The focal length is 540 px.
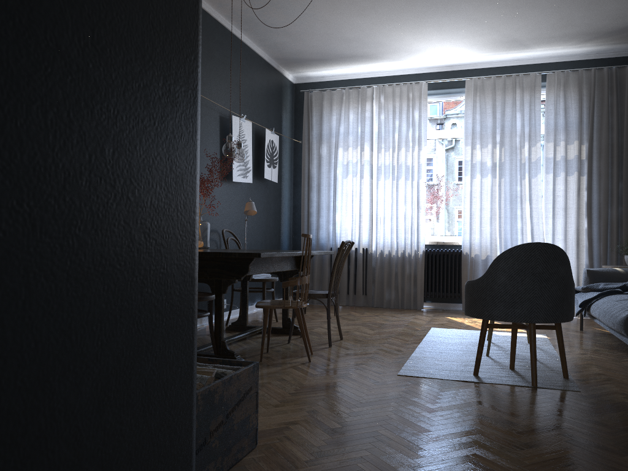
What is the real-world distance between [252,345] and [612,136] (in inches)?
182

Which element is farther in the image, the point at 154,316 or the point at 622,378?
the point at 622,378

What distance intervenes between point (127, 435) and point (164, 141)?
69 cm

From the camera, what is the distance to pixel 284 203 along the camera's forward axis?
23.2 feet

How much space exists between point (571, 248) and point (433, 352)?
9.86ft

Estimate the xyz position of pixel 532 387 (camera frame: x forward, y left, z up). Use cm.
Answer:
(303, -122, -80)

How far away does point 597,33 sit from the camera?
5.61 meters

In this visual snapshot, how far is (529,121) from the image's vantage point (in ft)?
20.4

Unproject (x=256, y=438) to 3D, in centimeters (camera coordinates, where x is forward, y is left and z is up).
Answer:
(207, 22, -74)

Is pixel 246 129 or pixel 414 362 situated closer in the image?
pixel 414 362

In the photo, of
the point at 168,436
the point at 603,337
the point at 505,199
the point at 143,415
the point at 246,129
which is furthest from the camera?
the point at 505,199

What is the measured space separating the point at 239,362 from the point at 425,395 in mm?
1192

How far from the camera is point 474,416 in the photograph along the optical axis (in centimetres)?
249

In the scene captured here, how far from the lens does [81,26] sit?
3.48 feet

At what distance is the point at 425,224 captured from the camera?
21.8 ft

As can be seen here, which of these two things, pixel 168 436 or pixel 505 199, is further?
pixel 505 199

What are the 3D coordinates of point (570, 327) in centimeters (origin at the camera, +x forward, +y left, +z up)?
(536, -252, -82)

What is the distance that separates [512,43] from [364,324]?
11.3 ft

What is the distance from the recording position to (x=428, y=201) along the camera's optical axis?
6726mm

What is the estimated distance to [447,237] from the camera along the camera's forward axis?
6893 mm

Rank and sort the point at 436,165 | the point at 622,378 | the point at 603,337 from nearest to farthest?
1. the point at 622,378
2. the point at 603,337
3. the point at 436,165

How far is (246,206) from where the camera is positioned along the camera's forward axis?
189 inches

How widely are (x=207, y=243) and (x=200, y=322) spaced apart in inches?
35.9
